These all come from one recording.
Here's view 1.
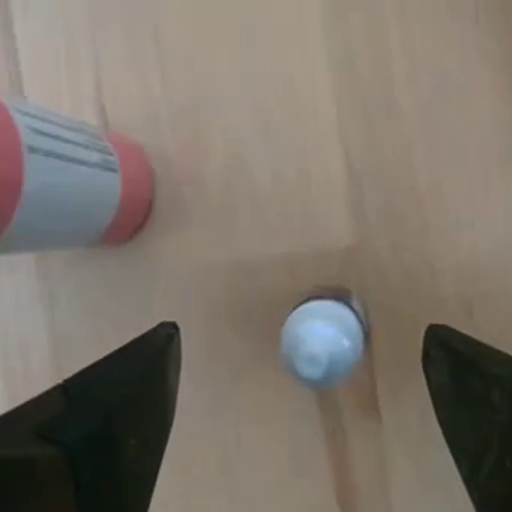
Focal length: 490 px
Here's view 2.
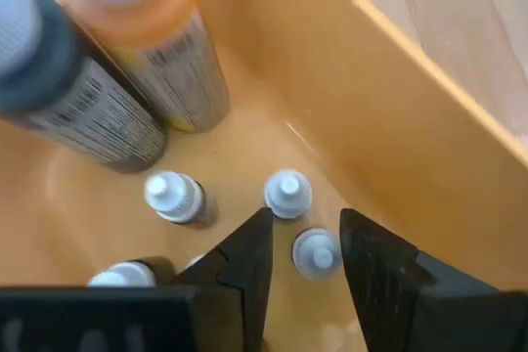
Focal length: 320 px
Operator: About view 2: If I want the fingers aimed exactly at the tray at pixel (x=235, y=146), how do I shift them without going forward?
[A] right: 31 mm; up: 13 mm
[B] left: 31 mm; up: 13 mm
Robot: [B] left: 31 mm; up: 13 mm
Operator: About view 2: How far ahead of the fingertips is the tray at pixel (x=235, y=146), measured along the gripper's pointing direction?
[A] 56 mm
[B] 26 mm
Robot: [A] 56 mm
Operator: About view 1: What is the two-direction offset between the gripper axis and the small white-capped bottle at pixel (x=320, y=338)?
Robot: right: 1 mm; up: 8 mm
